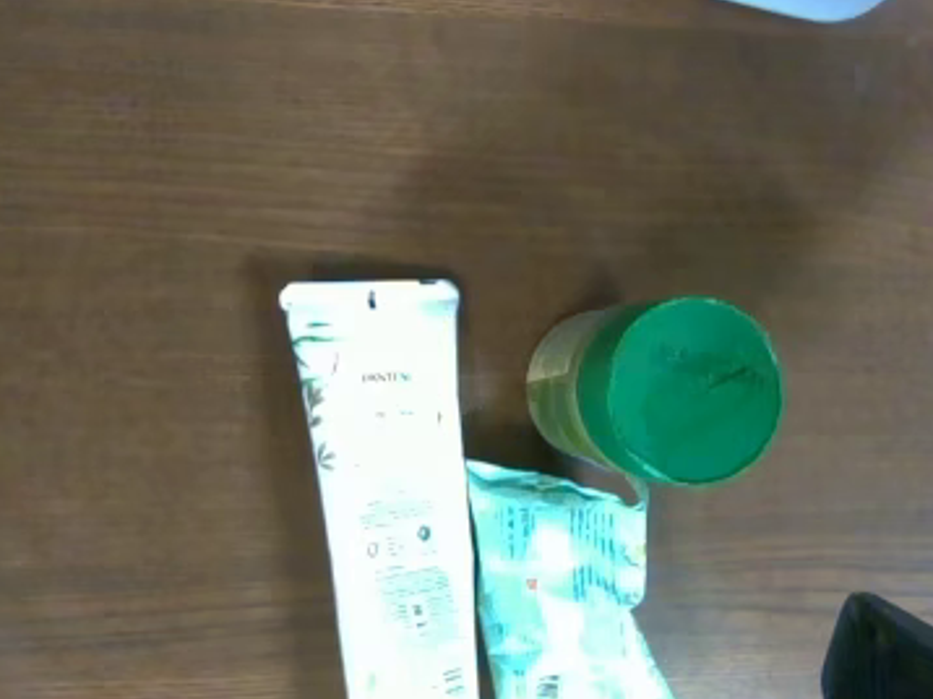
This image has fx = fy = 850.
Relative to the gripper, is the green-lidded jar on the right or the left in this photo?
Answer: right
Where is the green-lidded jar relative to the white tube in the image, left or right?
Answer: right
